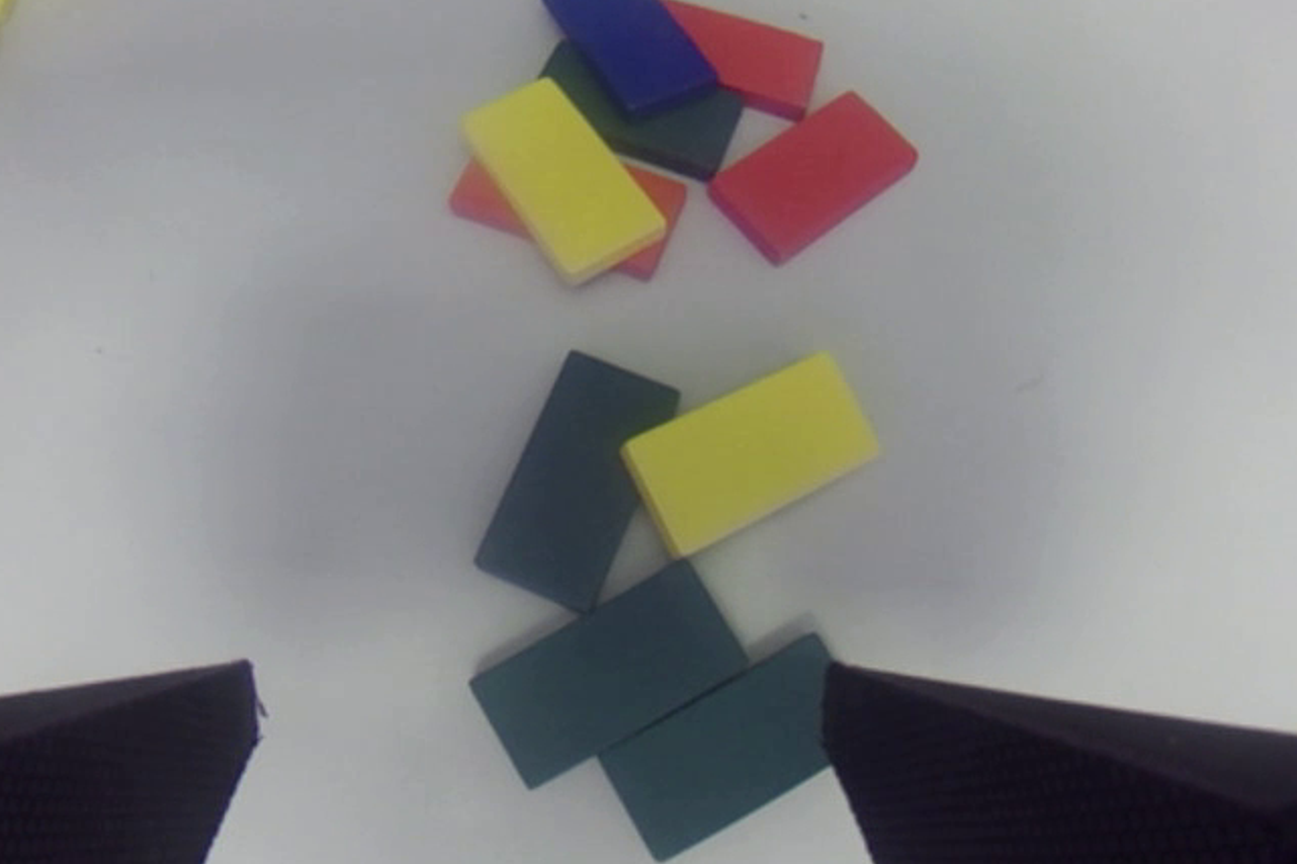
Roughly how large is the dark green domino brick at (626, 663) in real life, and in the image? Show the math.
Actual size ~ 4.1 cm
Endpoints: (499, 735), (717, 612)
Apparent size = sqrt((717 - 499)**2 + (735 - 612)**2) = 250 px
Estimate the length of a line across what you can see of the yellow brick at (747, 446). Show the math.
Actual size ~ 2.1 cm
Endpoints: (723, 397), (778, 506)
Apparent size = sqrt((778 - 723)**2 + (506 - 397)**2) = 122 px
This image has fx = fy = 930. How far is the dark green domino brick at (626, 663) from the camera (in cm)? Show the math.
Depth = focal length * actual size / apparent size = 930 * 4.1 / 250 = 15.3 cm
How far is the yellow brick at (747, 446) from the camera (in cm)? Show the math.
Depth = focal length * actual size / apparent size = 930 * 2.1 / 122 = 16.0 cm
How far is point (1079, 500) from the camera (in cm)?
15.7
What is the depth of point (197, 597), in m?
0.160
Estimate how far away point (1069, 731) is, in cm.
6.5
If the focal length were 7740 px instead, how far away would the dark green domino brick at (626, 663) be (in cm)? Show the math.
Depth = focal length * actual size / apparent size = 7740 * 4.1 / 250 = 126.9 cm
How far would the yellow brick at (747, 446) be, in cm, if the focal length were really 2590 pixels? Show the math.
Depth = focal length * actual size / apparent size = 2590 * 2.1 / 122 = 44.6 cm
